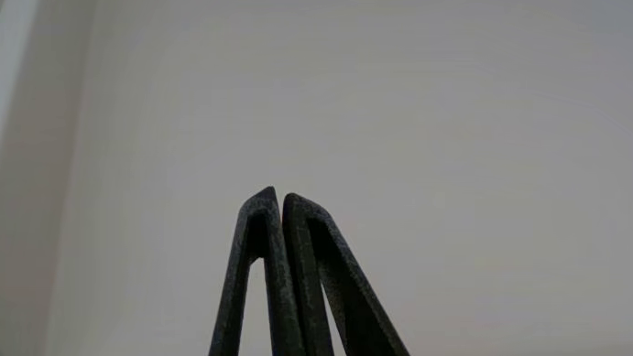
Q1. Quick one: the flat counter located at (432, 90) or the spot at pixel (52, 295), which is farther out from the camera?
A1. the flat counter located at (432, 90)

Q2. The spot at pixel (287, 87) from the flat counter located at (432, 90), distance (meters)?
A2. roughly 0.073 metres

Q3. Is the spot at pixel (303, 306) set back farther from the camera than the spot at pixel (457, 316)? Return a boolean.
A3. false

